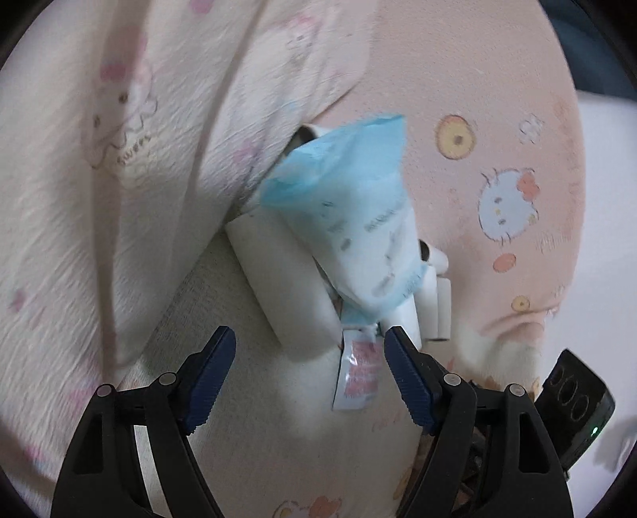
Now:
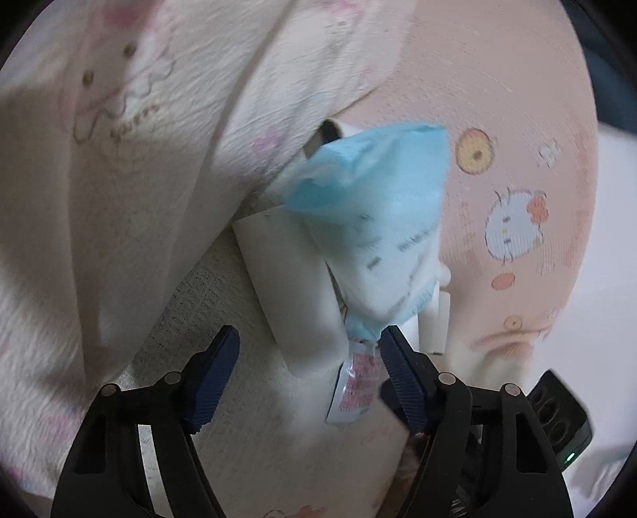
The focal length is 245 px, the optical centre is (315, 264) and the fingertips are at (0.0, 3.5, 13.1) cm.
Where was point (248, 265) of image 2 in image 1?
[241, 262]
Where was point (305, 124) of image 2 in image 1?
[280, 133]
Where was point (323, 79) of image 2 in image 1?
[291, 90]
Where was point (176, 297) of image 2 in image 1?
[180, 294]
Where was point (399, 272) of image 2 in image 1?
[373, 253]
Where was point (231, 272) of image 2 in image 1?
[227, 270]
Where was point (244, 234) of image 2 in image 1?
[235, 235]
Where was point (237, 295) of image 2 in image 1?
[234, 290]
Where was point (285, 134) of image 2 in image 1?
[261, 144]
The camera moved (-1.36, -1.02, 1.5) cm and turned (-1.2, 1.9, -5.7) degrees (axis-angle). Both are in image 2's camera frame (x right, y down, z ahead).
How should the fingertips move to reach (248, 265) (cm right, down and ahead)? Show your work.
In image 1: (241, 262)
Lens distortion: too large to triangulate
Depth by eye ≈ 13.1 cm
Right of the camera = (x − centre x) × depth / focal length = (248 − 315) × 13.1 / 245 = -3.6 cm
Down from the camera = (y − centre y) × depth / focal length = (265 − 264) × 13.1 / 245 = 0.1 cm
Offset = (right, down, depth) − fingertips = (-3.6, 0.1, 13.1) − (0.0, 3.5, 13.1) = (-3.6, -3.4, 0.0) cm
If I closed now, would that point be between the fingertips? no
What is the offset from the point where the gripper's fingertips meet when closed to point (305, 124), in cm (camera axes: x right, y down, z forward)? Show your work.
In image 1: (280, 133)
Lens distortion: too large to triangulate
Depth by eye ≈ 13.1 cm
Right of the camera ≈ -0.6 cm
Down from the camera ≈ -8.5 cm
Offset = (right, down, depth) − fingertips = (-0.6, -8.5, 13.1) − (0.0, 3.5, 13.1) = (-0.6, -12.0, 0.0) cm
If I closed now, would that point be between the fingertips? no
